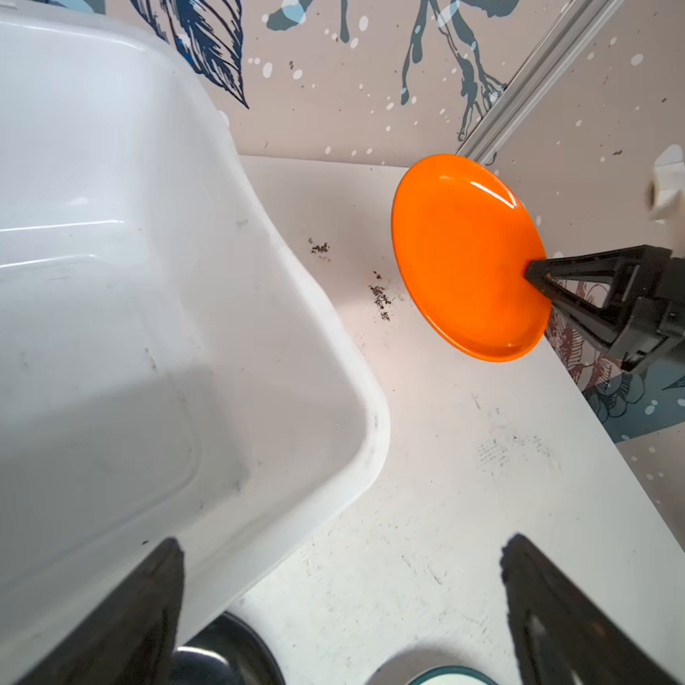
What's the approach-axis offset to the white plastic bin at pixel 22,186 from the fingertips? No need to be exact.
Roughly 24 centimetres ahead of the tips.
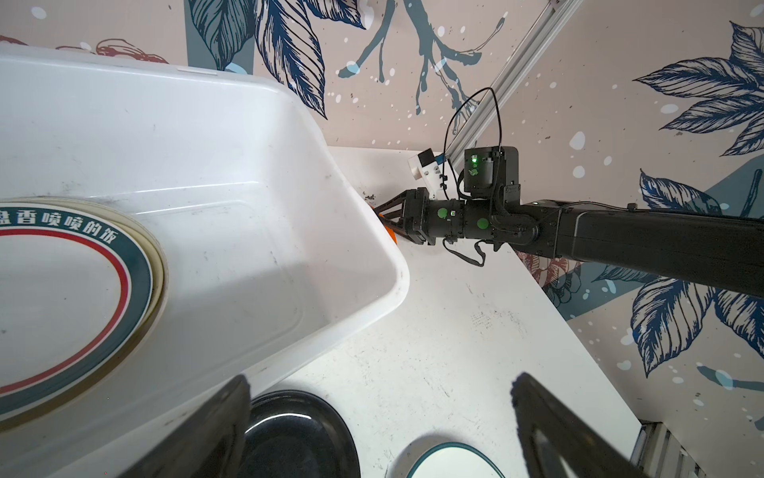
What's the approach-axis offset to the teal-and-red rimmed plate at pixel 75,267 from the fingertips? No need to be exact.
Roughly 16 centimetres ahead of the tips.
